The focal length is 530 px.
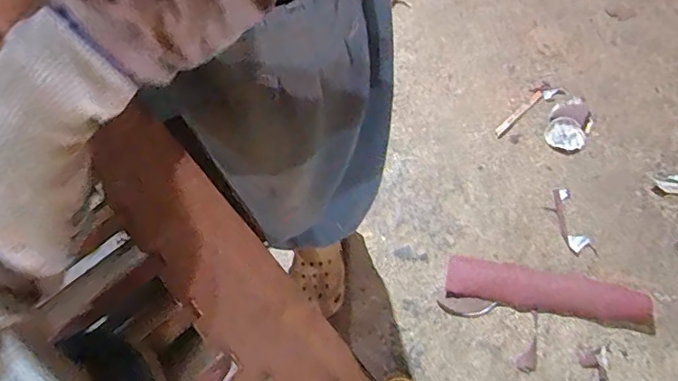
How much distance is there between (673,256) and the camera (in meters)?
1.147

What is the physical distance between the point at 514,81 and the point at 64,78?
125.5 centimetres

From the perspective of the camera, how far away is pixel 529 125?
4.196 ft

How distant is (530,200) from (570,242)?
4.84 inches

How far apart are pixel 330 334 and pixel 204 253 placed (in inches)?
3.83

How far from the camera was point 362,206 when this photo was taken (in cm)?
96.4

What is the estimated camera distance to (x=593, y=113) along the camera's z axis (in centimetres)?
128.9

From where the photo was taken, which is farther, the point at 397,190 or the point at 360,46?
the point at 397,190

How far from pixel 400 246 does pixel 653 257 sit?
0.542m

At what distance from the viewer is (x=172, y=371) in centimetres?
32.1

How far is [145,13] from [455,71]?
1.189 m

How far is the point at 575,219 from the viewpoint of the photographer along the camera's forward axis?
1179 millimetres

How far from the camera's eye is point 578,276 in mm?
1131

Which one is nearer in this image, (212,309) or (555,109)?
(212,309)

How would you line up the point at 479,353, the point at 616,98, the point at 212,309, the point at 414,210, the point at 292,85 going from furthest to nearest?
the point at 616,98, the point at 414,210, the point at 479,353, the point at 292,85, the point at 212,309

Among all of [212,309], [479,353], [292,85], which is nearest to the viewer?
[212,309]

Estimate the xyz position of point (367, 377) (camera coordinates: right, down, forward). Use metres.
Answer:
(0.017, 0.109, 0.310)

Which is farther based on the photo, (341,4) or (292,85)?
(292,85)

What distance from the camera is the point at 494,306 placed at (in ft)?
3.591

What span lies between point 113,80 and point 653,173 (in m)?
1.289

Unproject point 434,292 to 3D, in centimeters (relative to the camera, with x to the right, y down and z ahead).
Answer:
(20.0, 21.5, 111.4)

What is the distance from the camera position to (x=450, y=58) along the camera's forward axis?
1356 mm

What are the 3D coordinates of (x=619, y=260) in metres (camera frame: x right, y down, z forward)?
(0.603, 0.151, 1.144)
